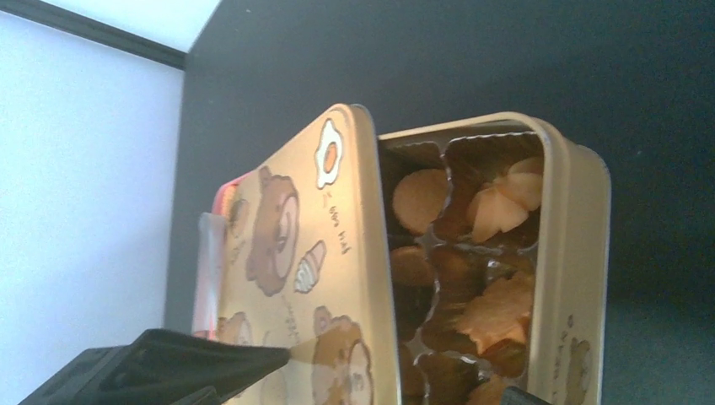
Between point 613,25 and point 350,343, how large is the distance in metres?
0.17

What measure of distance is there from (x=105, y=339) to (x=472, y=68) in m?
0.75

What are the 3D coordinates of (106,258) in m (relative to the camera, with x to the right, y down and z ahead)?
(-0.458, 0.102, 0.671)

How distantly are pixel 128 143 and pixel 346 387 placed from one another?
2.494ft

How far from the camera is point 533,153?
132 millimetres

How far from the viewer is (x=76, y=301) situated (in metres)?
0.63

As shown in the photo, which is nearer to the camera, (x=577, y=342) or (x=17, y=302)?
(x=577, y=342)

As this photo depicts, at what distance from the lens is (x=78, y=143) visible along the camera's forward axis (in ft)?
2.22

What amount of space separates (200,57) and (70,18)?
268 mm

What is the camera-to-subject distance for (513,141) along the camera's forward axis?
0.426 feet

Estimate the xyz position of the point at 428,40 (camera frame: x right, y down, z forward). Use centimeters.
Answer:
(4.8, -10.4, 23.0)

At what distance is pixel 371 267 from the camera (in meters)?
0.15

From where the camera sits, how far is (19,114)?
63.0 cm

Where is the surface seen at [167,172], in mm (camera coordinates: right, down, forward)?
(-392, -66, 765)

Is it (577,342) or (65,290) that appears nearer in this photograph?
(577,342)

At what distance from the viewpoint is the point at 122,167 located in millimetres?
715

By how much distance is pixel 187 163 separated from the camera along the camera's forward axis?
2.094 ft

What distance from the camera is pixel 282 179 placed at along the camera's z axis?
0.22 m

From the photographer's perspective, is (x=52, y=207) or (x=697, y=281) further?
(x=52, y=207)

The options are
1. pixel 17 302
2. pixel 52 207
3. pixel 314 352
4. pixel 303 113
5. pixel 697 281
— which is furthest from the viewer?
pixel 52 207

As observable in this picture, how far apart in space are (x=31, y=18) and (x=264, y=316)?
79.3 cm

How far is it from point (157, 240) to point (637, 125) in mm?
783

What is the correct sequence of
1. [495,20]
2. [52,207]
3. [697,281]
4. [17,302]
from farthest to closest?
[52,207] > [17,302] > [495,20] > [697,281]
